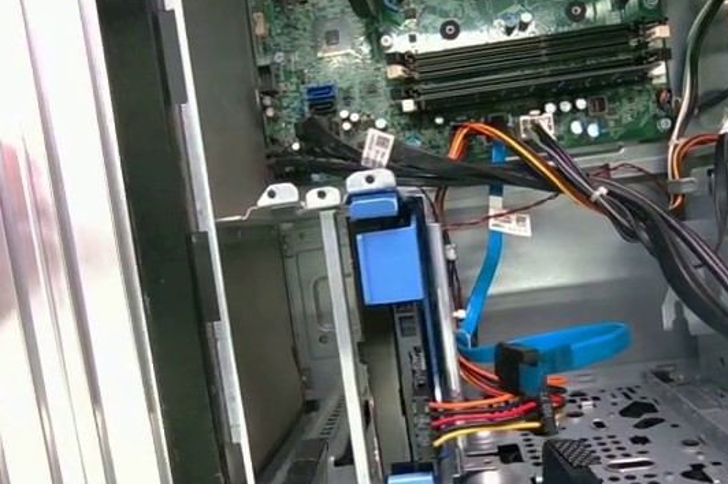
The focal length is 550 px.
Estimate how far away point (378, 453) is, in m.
0.205
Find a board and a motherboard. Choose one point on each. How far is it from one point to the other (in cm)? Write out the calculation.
Board: pixel (312, 38), depth ~ 33.0 cm
Motherboard: pixel (403, 25), depth ~ 32.7 cm
Offset in the image plane ~ 5.5 cm
Depth offset = 33.0 - 32.7 = 0.3 cm
Distance = sqrt(offset in the image plane**2 + depth offset**2) = sqrt(5.5**2 + 0.3**2) = 5.5 cm
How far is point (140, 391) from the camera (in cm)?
37.4
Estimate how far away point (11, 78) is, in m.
0.366
